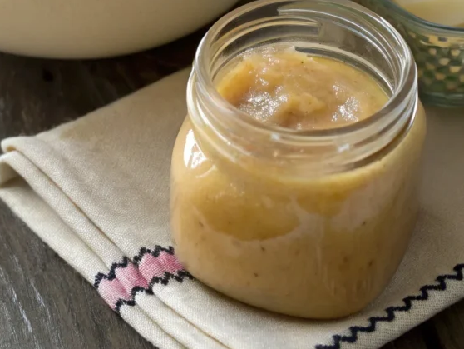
(1) Estimate how far from the lens the surface at (378,203) is.
A. 0.443 m
B. 4.678 m
C. 0.972 m
D. 2.132 m
Solution: A
(2) Estimate how far from the lens the beige puree is.
A. 0.736 m
B. 0.436 m
Solution: B
(3) Can you tell how far the glass jar is from the camera?
A. 0.823 m
B. 0.436 m
Solution: B
(4) the depth at the jar mouth?
A. 0.699 m
B. 1.414 m
C. 0.994 m
D. 0.492 m
Solution: D
(5) What depth does the camera see the surface at (128,183) at?
A. 0.267 m
B. 0.966 m
C. 0.508 m
Solution: C
